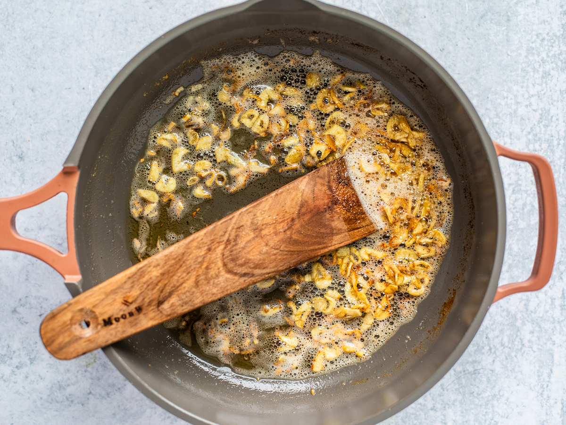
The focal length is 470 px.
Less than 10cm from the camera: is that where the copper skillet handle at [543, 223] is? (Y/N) N
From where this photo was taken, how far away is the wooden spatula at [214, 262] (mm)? It's about 315mm away.
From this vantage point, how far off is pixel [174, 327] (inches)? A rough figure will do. The camera is 15in from pixel [174, 327].
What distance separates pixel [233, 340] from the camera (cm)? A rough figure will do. Roughly 37cm from the viewpoint.
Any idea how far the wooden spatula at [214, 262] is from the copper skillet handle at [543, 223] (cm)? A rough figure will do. That's roughly 22cm.
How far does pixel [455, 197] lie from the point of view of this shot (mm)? Looks like 371mm.
